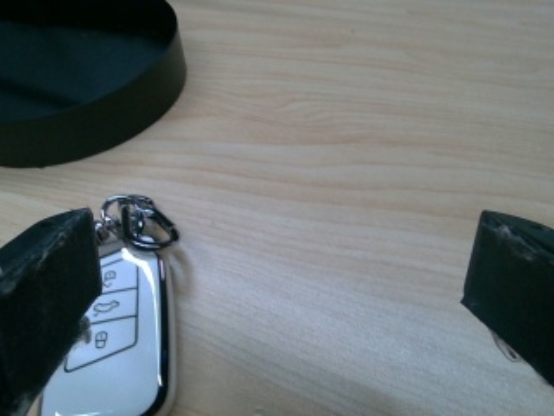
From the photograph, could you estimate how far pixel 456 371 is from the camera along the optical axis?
0.128 m

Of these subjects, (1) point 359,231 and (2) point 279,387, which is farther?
(1) point 359,231

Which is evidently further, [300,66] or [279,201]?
[300,66]

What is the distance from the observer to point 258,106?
0.219 meters

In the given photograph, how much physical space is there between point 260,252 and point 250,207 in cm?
2.5

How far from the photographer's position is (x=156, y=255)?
134 millimetres

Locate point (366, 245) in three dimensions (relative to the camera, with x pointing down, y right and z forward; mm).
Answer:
(15, 36, 159)

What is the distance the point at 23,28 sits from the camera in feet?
0.930

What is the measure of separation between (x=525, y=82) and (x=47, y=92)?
11.51 inches

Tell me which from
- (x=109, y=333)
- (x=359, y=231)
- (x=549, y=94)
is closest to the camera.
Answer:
(x=109, y=333)

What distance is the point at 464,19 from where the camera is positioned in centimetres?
28.3

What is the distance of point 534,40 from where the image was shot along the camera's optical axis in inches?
10.33

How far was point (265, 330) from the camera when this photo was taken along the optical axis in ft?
0.445

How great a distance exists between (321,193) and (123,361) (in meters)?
0.108

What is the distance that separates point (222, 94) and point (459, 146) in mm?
134

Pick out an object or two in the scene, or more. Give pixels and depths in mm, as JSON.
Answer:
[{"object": "silver-edged white key fob", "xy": [115, 342], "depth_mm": 114}]

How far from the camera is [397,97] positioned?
8.79 inches

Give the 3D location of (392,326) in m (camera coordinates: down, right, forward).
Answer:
(0.042, 0.041, 0.137)
